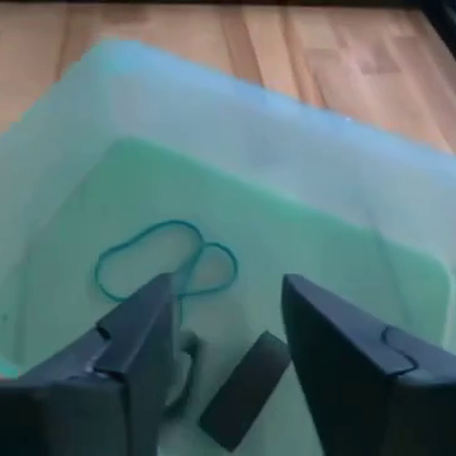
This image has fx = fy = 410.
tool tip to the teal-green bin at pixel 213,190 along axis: 0.166 meters
